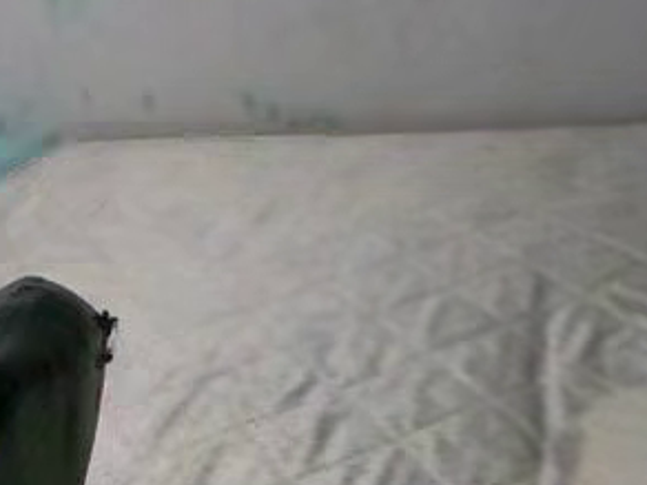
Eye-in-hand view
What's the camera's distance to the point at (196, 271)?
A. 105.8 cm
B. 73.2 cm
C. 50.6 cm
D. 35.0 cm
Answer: A.
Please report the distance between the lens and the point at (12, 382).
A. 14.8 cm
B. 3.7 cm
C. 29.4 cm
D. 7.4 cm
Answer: D.
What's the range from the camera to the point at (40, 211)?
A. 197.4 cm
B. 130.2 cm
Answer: B.
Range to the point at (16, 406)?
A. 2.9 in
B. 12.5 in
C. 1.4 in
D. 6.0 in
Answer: A.
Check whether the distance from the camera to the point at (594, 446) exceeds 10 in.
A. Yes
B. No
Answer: A.
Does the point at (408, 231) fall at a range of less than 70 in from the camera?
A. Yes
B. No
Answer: A.
